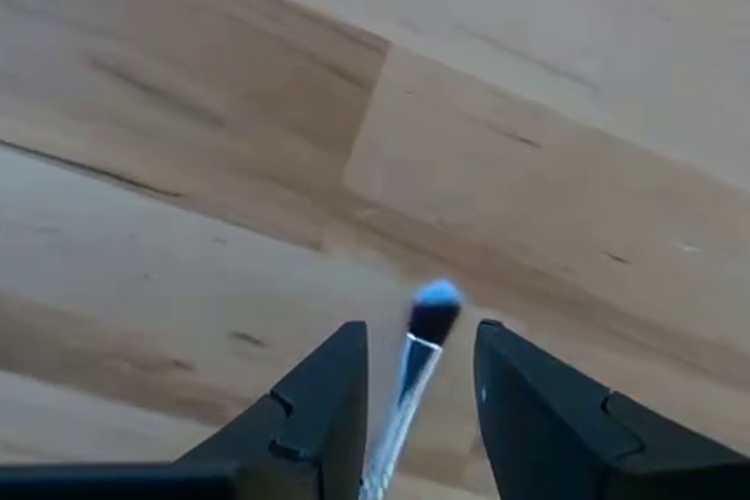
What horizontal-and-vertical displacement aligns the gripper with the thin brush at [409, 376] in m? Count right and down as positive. (-0.003, 0.017)
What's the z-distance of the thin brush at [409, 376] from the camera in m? 0.128
